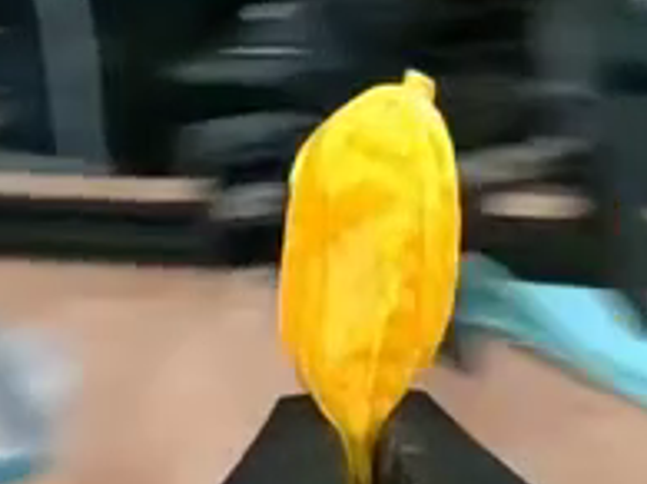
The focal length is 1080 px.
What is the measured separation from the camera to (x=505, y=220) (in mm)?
714

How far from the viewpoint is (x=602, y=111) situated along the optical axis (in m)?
0.352

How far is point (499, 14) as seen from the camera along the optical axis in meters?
0.350

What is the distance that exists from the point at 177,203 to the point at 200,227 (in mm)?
43

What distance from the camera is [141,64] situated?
995mm

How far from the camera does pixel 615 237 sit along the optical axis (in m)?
0.343

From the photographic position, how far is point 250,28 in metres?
1.046

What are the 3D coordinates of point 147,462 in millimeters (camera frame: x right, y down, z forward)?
(-80, 100, 481)

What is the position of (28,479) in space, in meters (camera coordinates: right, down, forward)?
(-0.130, 0.104, 0.464)

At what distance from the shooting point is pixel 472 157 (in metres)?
0.356

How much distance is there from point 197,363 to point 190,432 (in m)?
0.071

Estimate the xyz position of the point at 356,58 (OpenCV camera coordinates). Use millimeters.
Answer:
(11, -66, 391)

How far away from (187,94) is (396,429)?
0.920 meters

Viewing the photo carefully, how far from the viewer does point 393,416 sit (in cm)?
9.7

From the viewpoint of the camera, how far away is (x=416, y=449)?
3.54 inches
